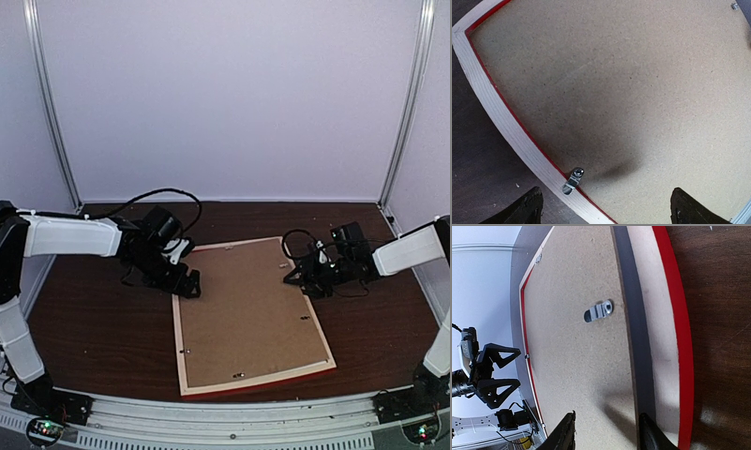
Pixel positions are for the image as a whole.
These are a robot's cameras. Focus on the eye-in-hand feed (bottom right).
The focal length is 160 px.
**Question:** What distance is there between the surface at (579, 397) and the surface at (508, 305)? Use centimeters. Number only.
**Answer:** 68.2

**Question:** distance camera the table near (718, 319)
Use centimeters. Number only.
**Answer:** 6.4

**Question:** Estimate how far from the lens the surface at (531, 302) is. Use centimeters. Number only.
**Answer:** 26.3

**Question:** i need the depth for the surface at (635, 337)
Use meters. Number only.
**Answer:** 0.090

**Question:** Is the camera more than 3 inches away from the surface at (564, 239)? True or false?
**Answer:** true

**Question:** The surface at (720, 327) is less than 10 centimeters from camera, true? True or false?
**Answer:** true

